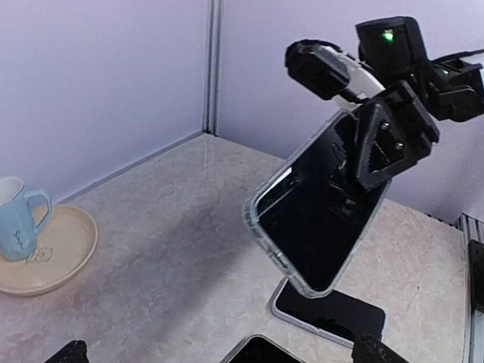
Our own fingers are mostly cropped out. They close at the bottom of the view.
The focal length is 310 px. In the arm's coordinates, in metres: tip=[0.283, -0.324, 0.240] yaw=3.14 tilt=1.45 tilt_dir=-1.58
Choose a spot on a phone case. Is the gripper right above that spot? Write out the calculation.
Phone case: pixel (265, 243)
Spot straight below the gripper: below the picture
Error right in the picture ≈ 0.026 m
Error up in the picture ≈ 0.075 m
Picture right, in the arm's axes = (cos(yaw), sin(yaw)) = (cos(3.14), sin(3.14)) = (-1.000, 0.002)
Picture up, in the arm's axes = (-sin(yaw), cos(yaw)) = (-0.002, -1.000)
Move = error right * picture right + error up * picture up = 0.026 * (-1.000, 0.002) + 0.075 * (-0.002, -1.000) = (-0.026, -0.075) m
Goal = tip + move = (0.283, -0.324) + (-0.026, -0.075) = (0.257, -0.399) m
Distance to move = sqrt((-0.026)^2 + (-0.075)^2) = 0.079 m
Lined up (within 0.02 m)? 0.079 >= 0.02, so no
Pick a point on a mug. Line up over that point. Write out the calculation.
Mug: pixel (3, 230)
Spot straight below the gripper: below the picture
Error right in the picture ≈ -0.292 m
Error up in the picture ≈ 0.236 m
Picture right, in the arm's axes = (cos(yaw), sin(yaw)) = (cos(3.14), sin(3.14)) = (-1.000, 0.002)
Picture up, in the arm's axes = (-sin(yaw), cos(yaw)) = (-0.002, -1.000)
Move = error right * picture right + error up * picture up = -0.292 * (-1.000, 0.002) + 0.236 * (-0.002, -1.000) = (0.292, -0.237) m
Goal = tip + move = (0.283, -0.324) + (0.292, -0.237) = (0.575, -0.561) m
Distance to move = sqrt(0.292^2 + (-0.237)^2) = 0.376 m
Lined up before moving (within 0.02 m)? 0.376 >= 0.02, so no
